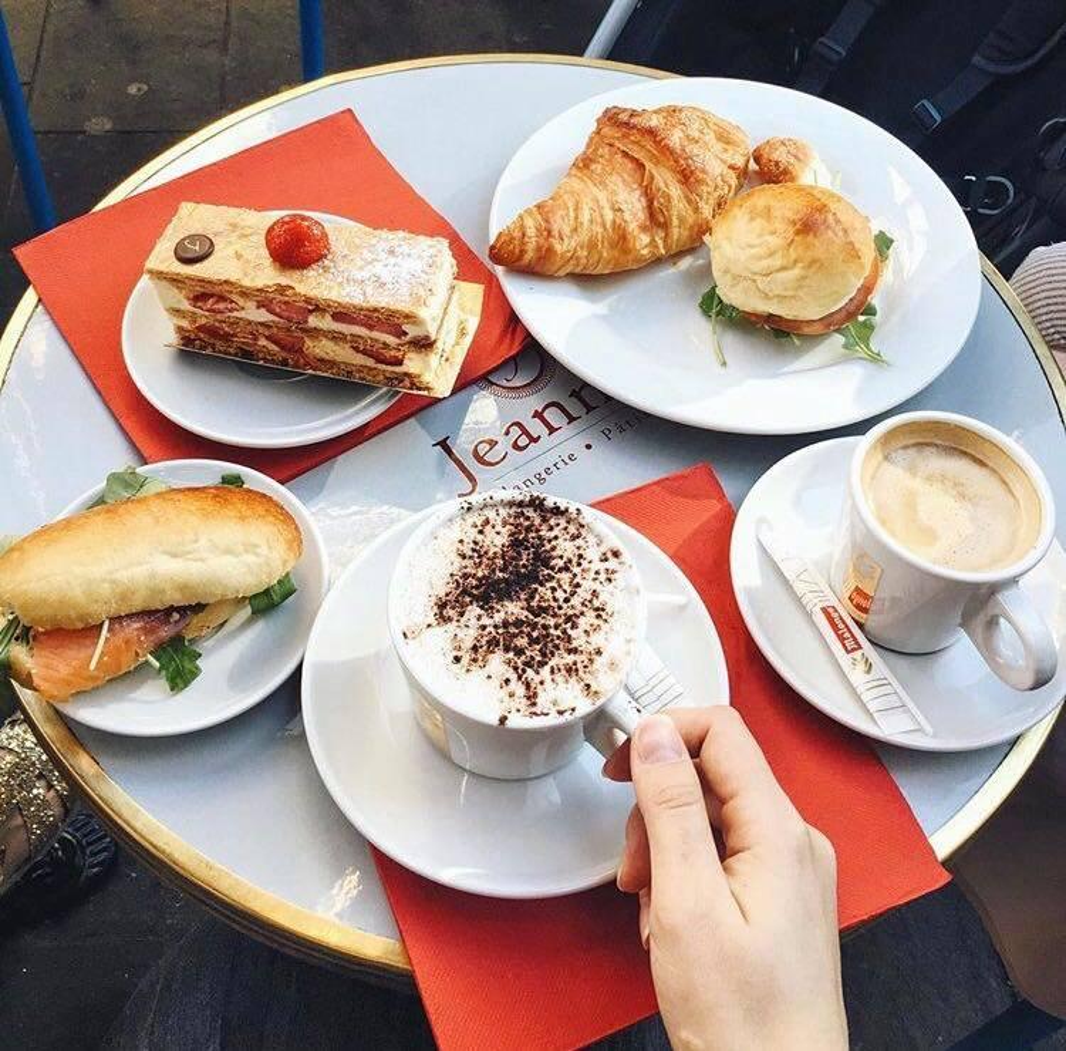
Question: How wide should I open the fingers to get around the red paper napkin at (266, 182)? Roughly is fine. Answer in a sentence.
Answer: My estimate is 185 millimeters.

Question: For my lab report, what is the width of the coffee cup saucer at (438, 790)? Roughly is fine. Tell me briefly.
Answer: roughly 147 millimeters

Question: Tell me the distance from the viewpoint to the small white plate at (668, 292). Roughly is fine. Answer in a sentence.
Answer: Its depth is about 755 millimeters.

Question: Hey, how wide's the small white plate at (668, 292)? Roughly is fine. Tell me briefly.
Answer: roughly 212 millimeters

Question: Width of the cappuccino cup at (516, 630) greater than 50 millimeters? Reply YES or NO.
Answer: YES

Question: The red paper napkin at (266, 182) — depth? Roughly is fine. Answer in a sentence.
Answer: It's about 779 millimeters away.

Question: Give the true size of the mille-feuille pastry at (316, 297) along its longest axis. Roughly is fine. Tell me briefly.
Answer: About 138 millimeters.

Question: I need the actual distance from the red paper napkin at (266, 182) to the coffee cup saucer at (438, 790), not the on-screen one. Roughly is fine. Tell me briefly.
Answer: 330 millimeters or so.

